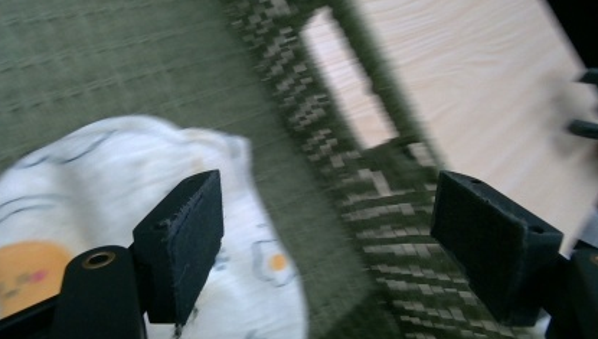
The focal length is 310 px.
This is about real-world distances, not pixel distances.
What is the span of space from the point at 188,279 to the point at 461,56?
416 mm

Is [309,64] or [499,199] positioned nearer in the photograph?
[499,199]

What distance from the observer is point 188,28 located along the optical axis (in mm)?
237

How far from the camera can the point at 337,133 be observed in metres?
0.208

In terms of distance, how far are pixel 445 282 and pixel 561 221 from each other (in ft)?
1.018

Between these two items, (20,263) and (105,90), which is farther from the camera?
(105,90)

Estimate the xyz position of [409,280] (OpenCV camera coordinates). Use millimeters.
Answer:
(77, 77, 216)

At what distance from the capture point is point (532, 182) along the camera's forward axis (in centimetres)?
37.9

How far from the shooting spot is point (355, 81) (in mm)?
298

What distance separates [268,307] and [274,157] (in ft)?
0.349

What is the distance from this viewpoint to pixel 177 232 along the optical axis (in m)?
0.070

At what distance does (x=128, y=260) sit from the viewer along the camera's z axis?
63 mm

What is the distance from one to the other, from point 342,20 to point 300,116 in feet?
0.265

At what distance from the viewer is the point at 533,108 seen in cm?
42.1

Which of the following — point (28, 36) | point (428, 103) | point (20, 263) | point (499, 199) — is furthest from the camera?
point (428, 103)

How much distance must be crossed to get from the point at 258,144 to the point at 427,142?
0.126 metres

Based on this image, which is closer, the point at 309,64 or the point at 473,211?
the point at 473,211

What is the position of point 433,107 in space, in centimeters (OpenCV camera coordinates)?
(14.5, -6.7, 33.6)

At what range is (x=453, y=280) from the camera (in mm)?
182

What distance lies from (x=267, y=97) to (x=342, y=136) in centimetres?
7.9

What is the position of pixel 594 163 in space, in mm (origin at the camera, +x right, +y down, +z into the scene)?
(435, -8, 454)

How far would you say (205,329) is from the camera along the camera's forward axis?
17.1 centimetres

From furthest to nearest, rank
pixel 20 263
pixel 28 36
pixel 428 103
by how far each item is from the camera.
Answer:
pixel 428 103
pixel 28 36
pixel 20 263
